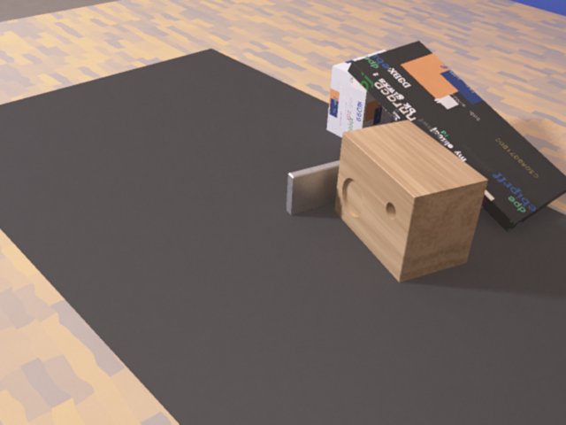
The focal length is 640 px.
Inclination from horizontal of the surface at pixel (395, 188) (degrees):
89 degrees
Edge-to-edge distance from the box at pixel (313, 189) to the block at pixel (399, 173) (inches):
0.4 inches
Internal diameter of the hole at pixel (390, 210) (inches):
0.5 inches
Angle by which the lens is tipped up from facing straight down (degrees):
55 degrees
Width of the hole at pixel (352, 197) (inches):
1.2 inches
